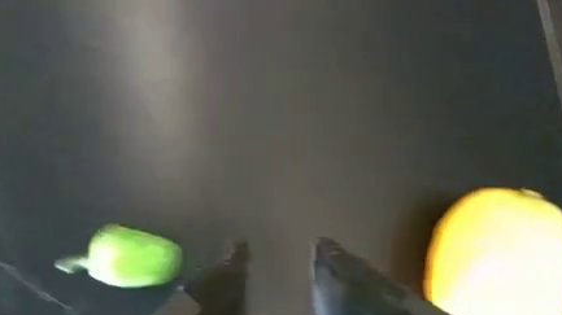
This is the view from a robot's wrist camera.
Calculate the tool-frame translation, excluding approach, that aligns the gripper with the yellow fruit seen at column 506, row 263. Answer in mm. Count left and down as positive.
[-98, 35]
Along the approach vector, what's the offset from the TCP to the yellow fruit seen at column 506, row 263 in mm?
56
